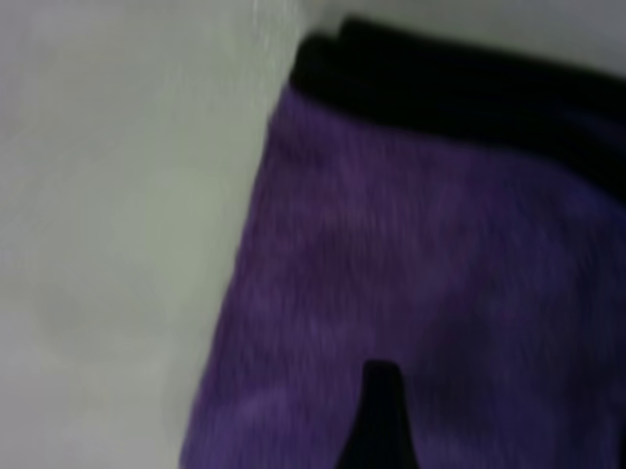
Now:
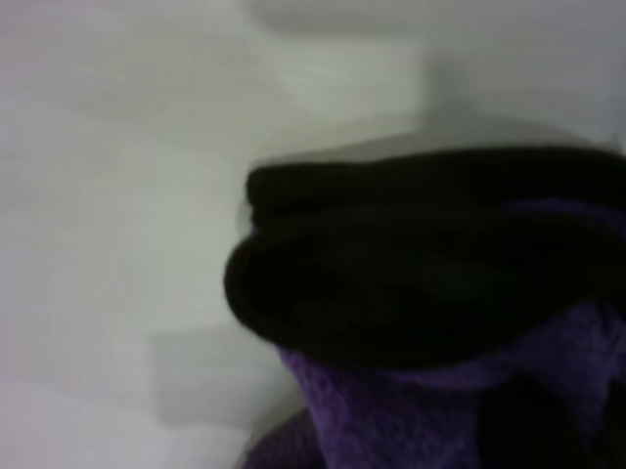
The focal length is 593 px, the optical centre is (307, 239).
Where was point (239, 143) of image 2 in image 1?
out of view
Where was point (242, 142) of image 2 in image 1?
out of view
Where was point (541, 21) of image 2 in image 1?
out of view
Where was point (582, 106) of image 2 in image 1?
out of view
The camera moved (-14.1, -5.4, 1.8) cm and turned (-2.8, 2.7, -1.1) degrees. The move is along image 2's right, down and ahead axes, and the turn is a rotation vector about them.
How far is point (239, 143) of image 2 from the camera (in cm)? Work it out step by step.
In image 1: out of view, so can't triangulate
Depth by eye ≈ 10.9 cm
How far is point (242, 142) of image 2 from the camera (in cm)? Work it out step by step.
In image 1: out of view, so can't triangulate
Depth by eye ≈ 10.9 cm
